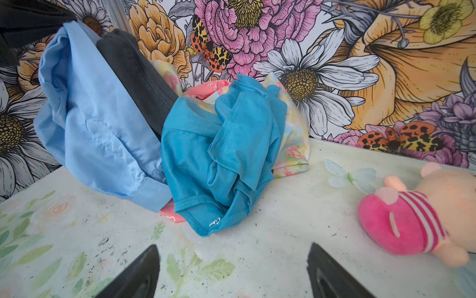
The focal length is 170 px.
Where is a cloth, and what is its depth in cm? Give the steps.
Pixel: (93, 129)
Endpoints: (50, 152), (134, 103)
Size in the image = √((134 − 50)² + (152 − 103)²) = 97 px
Physical size ≈ 15.7 cm
Depth = focal length × physical size ÷ size in the image = 170 × 15.7 ÷ 97 = 27.5 cm
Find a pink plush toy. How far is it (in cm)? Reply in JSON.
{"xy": [424, 219], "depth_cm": 22.8}
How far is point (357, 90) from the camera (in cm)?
39.3
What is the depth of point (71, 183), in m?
0.46
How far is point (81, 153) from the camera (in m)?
0.26
